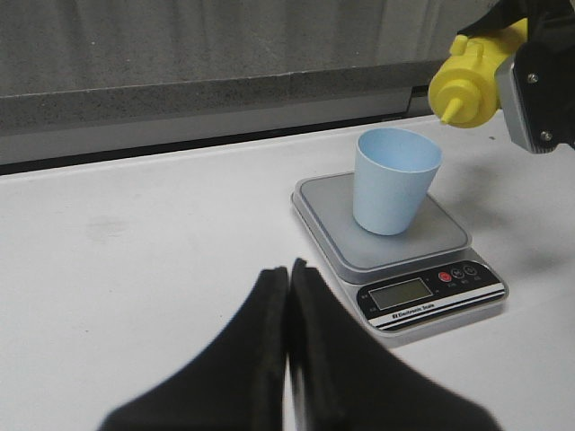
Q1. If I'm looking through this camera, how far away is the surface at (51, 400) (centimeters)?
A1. 31.2 centimeters.

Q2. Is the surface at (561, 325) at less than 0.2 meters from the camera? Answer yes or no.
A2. No.

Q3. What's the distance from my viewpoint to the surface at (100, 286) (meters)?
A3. 0.397 meters.

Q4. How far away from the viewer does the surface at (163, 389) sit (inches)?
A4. 2.6 inches.

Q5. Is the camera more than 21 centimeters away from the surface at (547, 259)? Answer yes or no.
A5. Yes.

